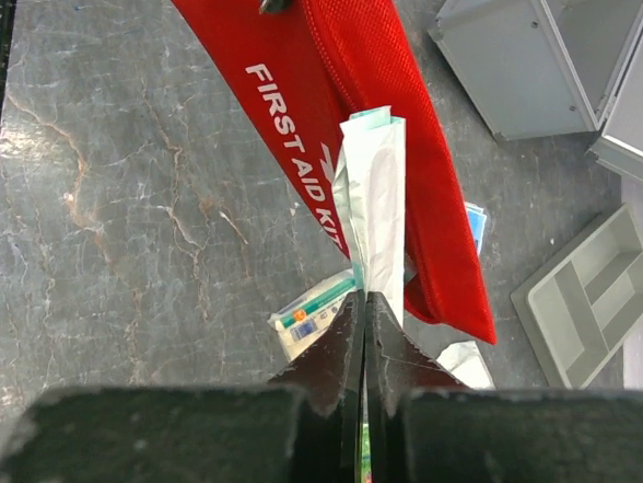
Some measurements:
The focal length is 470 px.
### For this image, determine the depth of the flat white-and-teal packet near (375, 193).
13.7 centimetres

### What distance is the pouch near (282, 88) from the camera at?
23.0 centimetres

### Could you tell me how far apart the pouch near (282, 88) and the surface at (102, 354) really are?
23.5 centimetres

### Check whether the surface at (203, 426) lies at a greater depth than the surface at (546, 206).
No

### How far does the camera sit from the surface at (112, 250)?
35.6 centimetres

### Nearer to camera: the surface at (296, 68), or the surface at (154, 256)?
The surface at (296, 68)

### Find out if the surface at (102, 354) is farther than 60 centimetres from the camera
No

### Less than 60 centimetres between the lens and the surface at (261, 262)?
Yes

